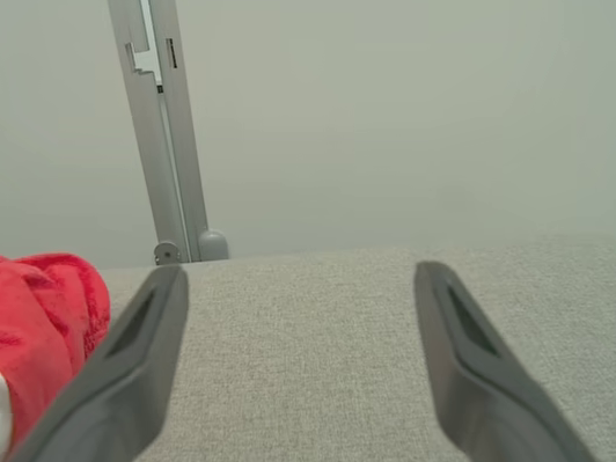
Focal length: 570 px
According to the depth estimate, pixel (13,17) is 552 millimetres from the camera.
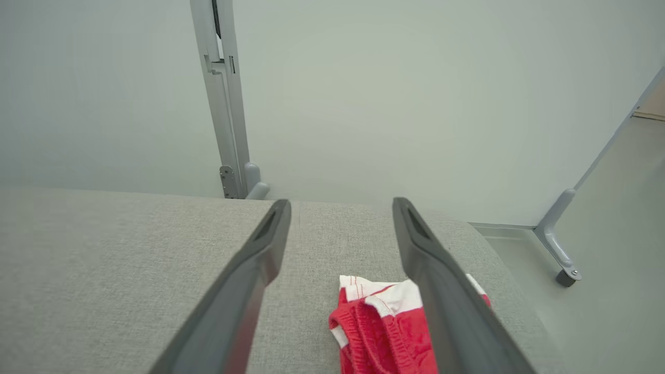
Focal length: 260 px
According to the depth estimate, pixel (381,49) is 432 millimetres from the camera.
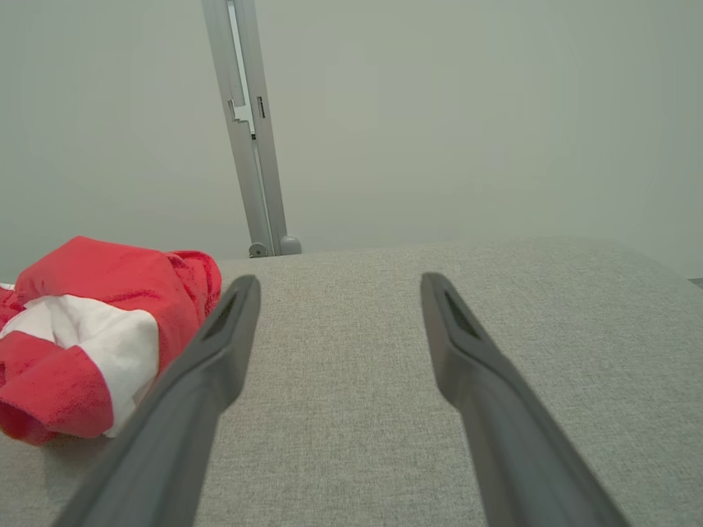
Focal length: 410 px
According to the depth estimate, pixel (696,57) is 564 millimetres from the camera.
